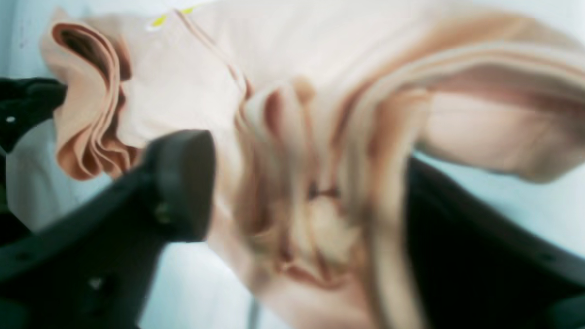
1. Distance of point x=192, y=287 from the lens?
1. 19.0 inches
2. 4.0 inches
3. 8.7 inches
3
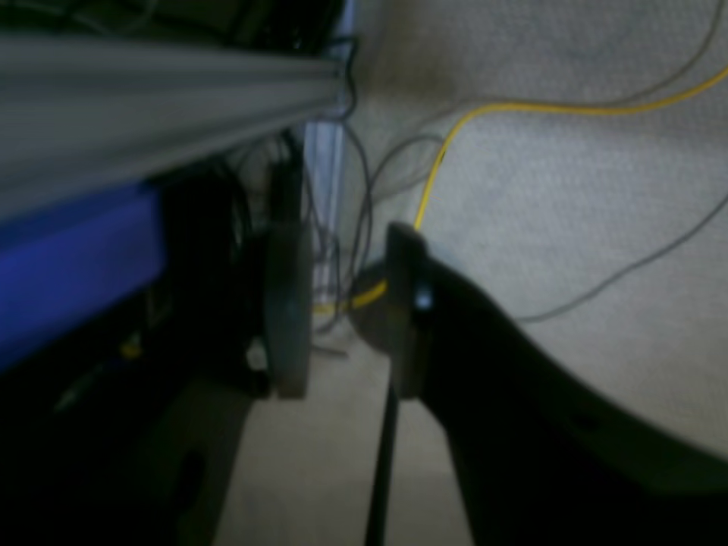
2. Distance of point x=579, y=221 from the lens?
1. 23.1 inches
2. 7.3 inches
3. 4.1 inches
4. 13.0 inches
2
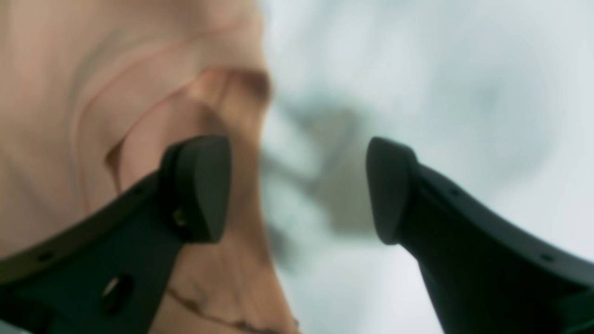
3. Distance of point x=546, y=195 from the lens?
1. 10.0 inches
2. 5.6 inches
2
